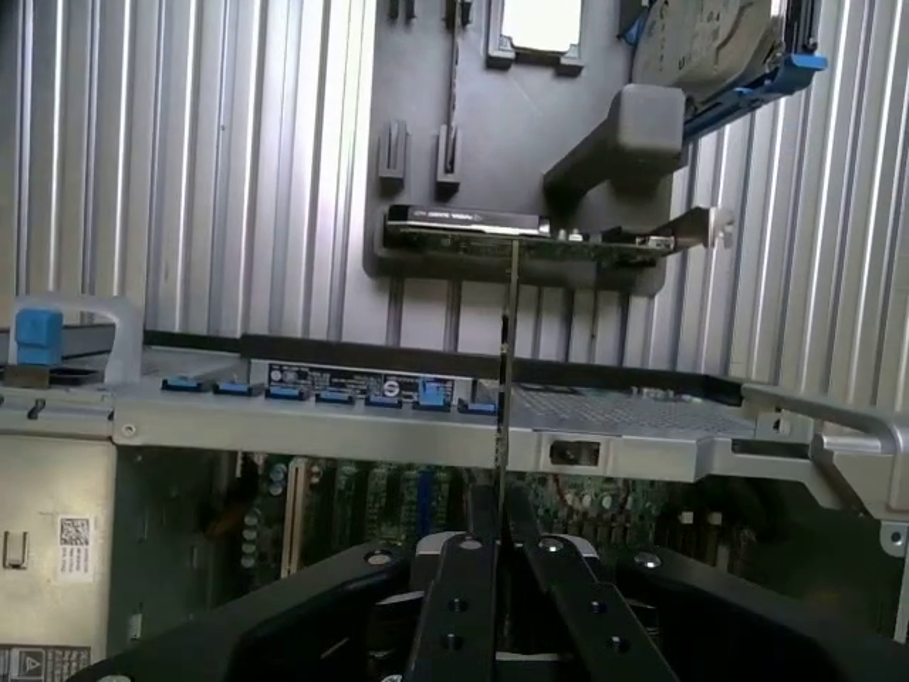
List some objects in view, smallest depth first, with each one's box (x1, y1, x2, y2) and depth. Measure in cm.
- metal server chassis: [0, 335, 909, 561], 23.6 cm
- hard drive: [632, 0, 820, 118], 28.0 cm

